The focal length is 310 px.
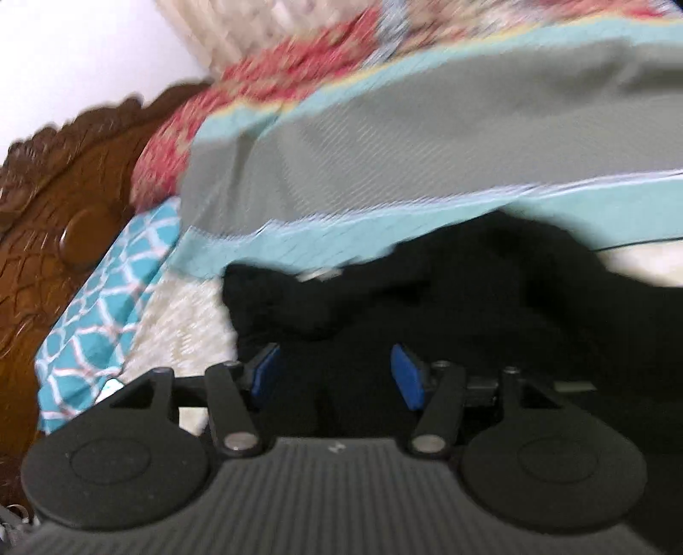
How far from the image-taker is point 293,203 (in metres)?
0.437

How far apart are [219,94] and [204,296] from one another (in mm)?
602

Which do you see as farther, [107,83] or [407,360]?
[107,83]

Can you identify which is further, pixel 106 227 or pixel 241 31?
pixel 241 31

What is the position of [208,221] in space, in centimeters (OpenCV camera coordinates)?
(-25.0, -10.3, 58.0)

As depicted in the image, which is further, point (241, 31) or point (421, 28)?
point (241, 31)

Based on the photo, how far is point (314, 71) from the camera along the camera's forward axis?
2.145 ft

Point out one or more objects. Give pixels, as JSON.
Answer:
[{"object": "carved wooden headboard", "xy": [64, 222]}, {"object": "pants", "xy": [491, 299]}]

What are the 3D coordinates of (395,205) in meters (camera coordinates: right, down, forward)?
(0.060, -0.071, 0.319)

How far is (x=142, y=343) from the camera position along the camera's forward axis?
43.5 centimetres

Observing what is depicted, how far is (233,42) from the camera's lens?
1.043m

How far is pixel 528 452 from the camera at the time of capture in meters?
0.047

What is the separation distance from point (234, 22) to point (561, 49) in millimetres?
1273

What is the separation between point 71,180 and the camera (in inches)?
26.62

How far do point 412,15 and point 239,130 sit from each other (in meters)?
0.500

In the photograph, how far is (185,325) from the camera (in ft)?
1.284

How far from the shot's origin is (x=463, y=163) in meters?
0.303

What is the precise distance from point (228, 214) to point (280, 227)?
7.26 inches
